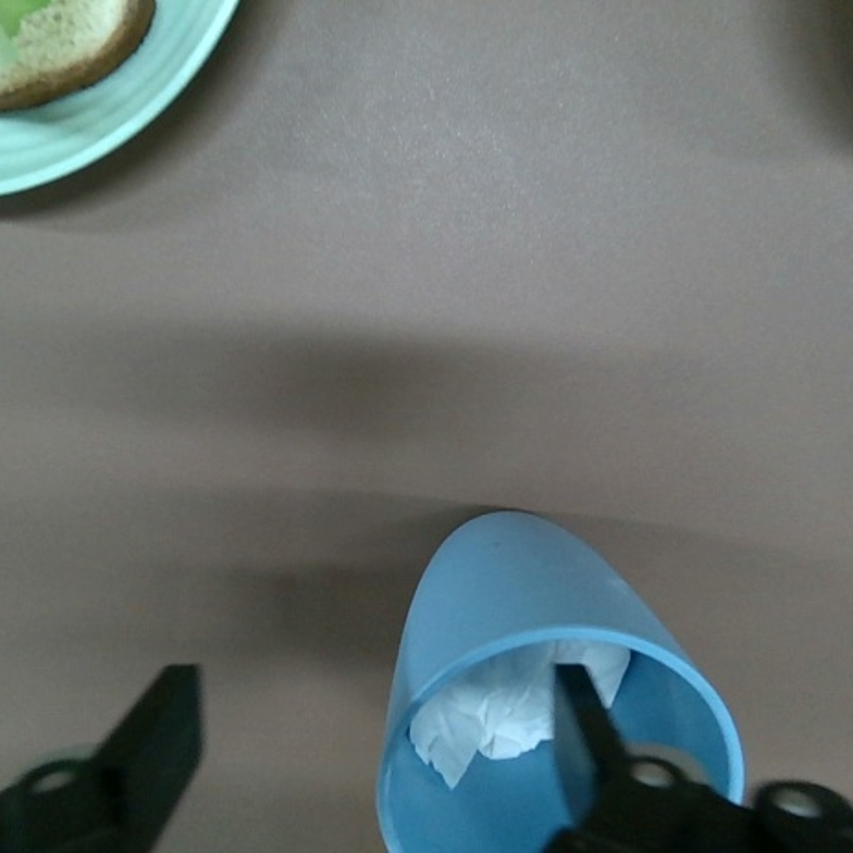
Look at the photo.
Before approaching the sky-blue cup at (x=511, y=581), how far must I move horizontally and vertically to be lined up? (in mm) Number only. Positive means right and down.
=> (32, -22)
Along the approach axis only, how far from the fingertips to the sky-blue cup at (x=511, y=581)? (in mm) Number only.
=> 11
